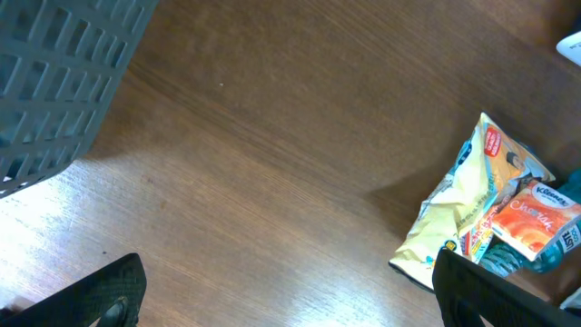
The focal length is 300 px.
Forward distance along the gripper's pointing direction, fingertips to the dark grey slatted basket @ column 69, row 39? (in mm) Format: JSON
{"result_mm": 144}
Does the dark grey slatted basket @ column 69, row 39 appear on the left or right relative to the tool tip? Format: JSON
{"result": "left"}
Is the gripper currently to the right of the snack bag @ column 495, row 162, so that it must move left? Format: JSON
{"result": false}
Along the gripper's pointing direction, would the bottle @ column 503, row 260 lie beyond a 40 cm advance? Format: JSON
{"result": false}
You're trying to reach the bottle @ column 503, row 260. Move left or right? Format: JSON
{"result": "right"}
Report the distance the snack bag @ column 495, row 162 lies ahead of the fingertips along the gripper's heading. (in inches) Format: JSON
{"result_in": 7.9}
